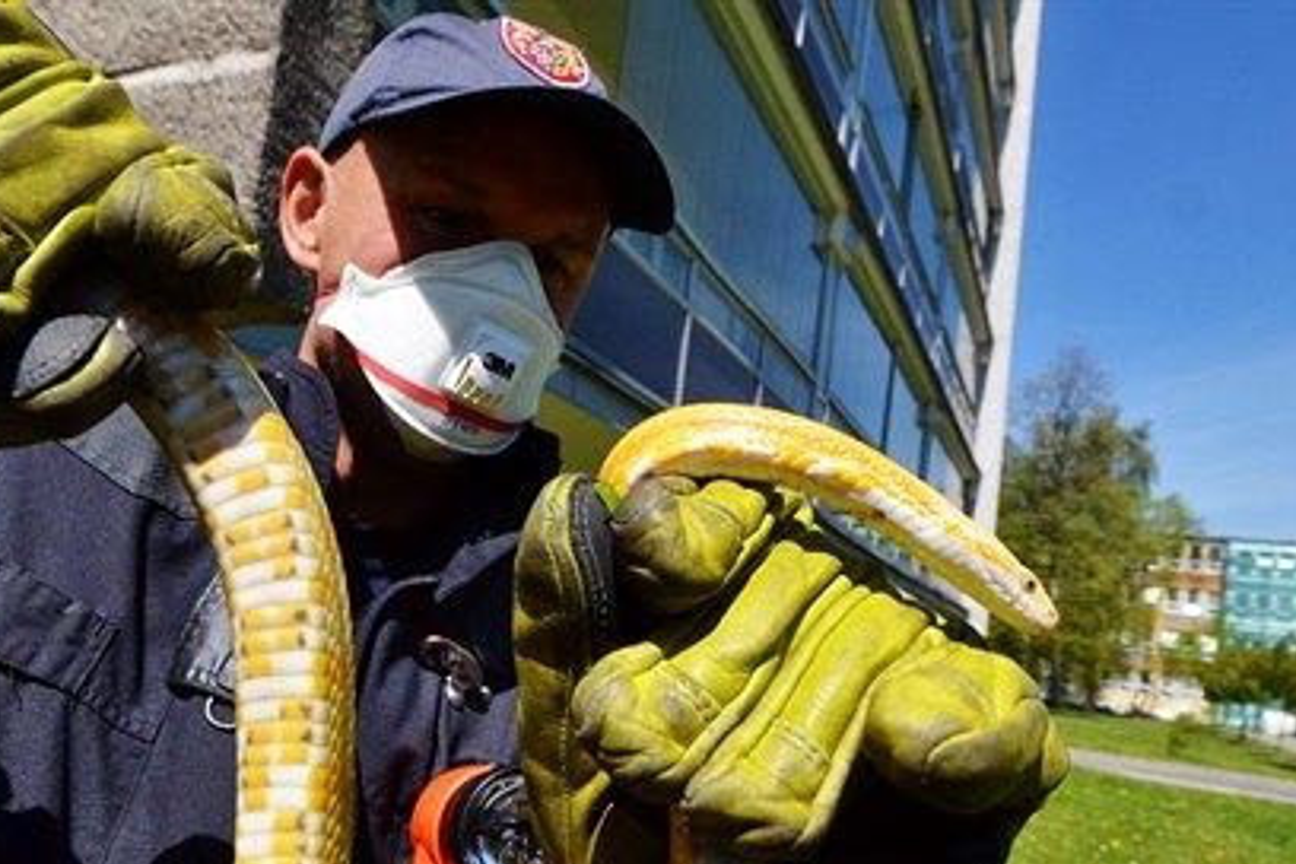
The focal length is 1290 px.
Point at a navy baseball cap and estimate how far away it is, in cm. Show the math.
Pixel: (506, 74)
Endpoints: (370, 52), (665, 166)
Size in pixels = √((665 − 370)² + (166 − 52)²) = 316 px
Real size ≈ 21.9 cm
Distance = focal length × real size ÷ size in pixels = 1290 × 21.9 ÷ 316 = 89.4 cm
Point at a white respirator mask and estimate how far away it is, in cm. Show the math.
Pixel: (452, 344)
Endpoints: (344, 271), (538, 405)
Size in pixels = √((538 − 344)² + (405 − 271)²) = 236 px
Real size ≈ 15.8 cm
Distance = focal length × real size ÷ size in pixels = 1290 × 15.8 ÷ 236 = 86.4 cm
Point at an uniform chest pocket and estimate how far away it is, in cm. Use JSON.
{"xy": [23, 624], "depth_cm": 77.4}
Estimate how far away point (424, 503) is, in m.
0.919
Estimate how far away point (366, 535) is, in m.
0.897
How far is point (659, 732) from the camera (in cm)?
60.4
